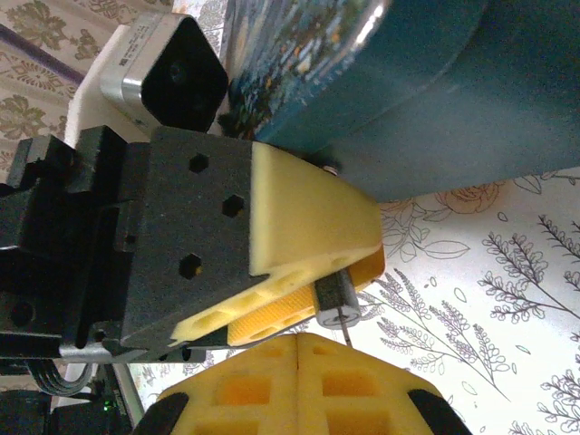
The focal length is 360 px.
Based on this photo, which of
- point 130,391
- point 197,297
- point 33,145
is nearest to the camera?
point 197,297

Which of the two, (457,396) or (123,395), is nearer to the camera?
(457,396)

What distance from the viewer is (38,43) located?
530 mm

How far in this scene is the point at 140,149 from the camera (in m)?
0.11

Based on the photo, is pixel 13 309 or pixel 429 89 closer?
pixel 429 89

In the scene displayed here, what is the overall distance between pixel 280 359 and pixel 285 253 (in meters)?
0.02

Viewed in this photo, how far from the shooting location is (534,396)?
12.6 cm

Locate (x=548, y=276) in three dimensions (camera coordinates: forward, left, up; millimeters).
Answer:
(128, -94, -22)

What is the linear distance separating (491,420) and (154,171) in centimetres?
15.0

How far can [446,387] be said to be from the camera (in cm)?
14.9

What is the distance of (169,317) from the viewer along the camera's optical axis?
8.1 centimetres

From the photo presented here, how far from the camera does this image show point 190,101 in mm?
148

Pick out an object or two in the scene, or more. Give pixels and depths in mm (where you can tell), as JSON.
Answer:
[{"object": "tiny dark padlock", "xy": [337, 297], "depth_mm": 95}, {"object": "thin key", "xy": [345, 333]}]

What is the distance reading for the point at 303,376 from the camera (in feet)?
0.23

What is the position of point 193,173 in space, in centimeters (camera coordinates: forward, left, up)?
(9.2, 2.6, 1.1)

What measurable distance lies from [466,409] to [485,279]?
53mm

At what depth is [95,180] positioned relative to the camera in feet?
0.33

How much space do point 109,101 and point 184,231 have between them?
80 millimetres
